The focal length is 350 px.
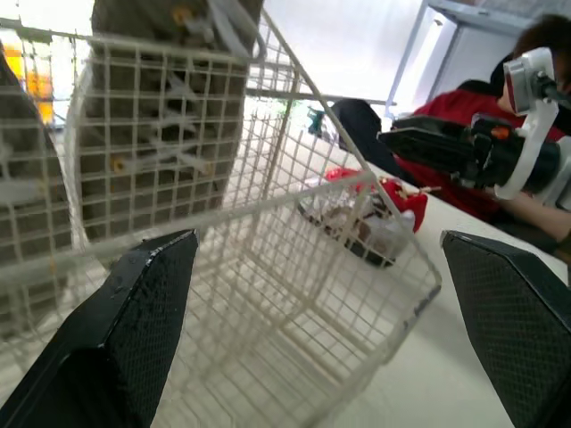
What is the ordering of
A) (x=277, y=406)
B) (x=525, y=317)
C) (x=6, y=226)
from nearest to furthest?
(x=525, y=317)
(x=6, y=226)
(x=277, y=406)

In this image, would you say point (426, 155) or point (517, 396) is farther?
point (426, 155)

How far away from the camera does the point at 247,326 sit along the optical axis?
28.1 cm

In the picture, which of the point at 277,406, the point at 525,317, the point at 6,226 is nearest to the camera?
the point at 525,317

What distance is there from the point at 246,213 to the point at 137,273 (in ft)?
0.34

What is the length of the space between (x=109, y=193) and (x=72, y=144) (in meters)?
0.03

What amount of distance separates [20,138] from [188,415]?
6.83 inches

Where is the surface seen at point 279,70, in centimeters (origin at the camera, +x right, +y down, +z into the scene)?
(-0.5, -9.8, 23.3)

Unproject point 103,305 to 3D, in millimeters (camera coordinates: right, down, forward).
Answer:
(-32, 16, 61)

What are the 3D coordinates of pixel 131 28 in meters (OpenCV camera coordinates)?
(-0.074, -0.090, 0.165)

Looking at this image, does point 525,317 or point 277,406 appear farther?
point 277,406

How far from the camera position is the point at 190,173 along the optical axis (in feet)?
0.73

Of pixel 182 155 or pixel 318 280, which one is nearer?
pixel 182 155

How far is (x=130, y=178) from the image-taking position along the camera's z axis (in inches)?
7.87

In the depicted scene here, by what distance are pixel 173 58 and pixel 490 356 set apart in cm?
18.0

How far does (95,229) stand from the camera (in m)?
0.21

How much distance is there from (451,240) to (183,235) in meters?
0.07

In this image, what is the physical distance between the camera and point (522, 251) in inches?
2.99

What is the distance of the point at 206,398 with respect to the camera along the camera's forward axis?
222 mm

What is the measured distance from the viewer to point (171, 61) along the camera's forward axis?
0.576ft

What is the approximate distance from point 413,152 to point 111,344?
0.939 feet

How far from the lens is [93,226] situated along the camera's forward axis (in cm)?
20.8

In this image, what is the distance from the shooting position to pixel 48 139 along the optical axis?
0.16 meters
